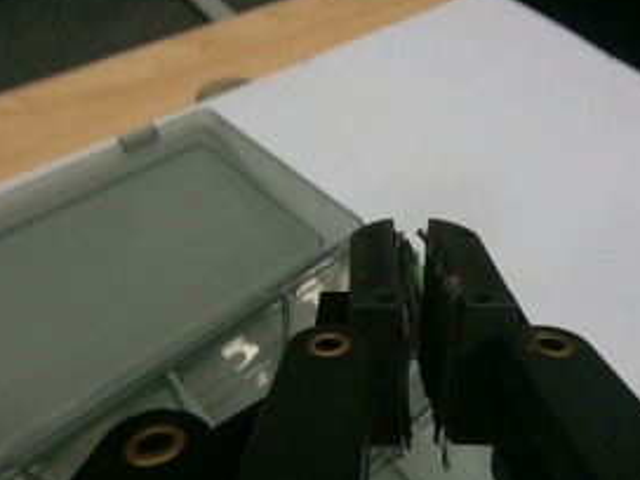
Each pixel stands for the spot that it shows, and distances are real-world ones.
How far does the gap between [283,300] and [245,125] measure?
0.146 meters

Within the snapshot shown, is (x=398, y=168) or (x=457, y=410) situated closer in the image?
(x=457, y=410)

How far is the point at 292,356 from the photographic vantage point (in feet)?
0.234

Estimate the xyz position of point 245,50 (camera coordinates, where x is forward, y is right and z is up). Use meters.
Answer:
(0.383, -0.054, 0.139)

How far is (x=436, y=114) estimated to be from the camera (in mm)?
322

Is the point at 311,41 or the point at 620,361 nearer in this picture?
the point at 620,361

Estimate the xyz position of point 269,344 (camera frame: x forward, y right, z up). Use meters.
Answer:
(0.218, -0.021, -0.044)

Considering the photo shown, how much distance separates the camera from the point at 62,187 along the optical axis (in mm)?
264

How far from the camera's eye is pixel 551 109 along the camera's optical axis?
1.092ft

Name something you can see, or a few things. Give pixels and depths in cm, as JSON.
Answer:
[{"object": "lid", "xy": [85, 271], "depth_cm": 23.0}]

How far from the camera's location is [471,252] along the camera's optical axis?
0.093 metres

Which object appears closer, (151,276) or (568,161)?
(151,276)

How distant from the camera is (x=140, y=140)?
282 millimetres

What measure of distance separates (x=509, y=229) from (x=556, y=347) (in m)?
0.210

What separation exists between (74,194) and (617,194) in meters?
0.297

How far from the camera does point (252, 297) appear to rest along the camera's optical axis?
19.4cm

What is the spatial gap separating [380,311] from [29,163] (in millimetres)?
289

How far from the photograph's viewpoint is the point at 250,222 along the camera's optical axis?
0.248 meters
